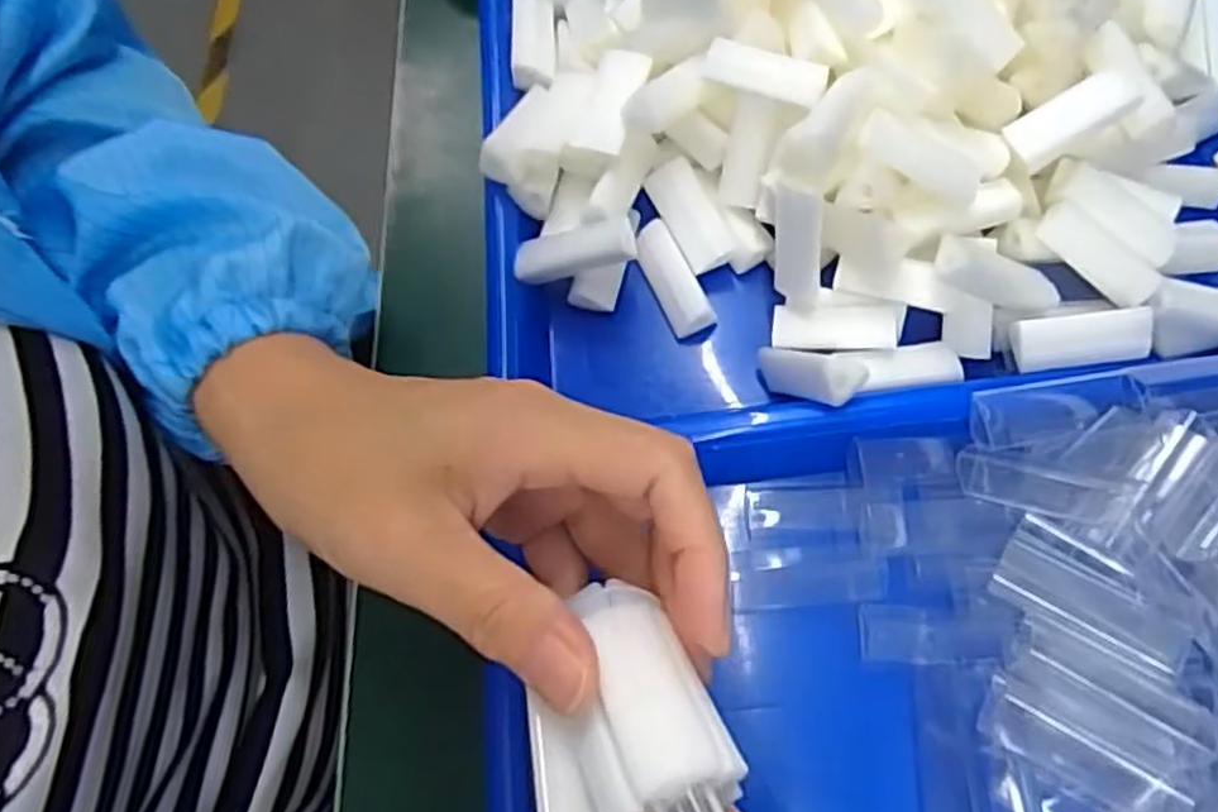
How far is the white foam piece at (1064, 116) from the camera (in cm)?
31.9
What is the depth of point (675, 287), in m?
0.341
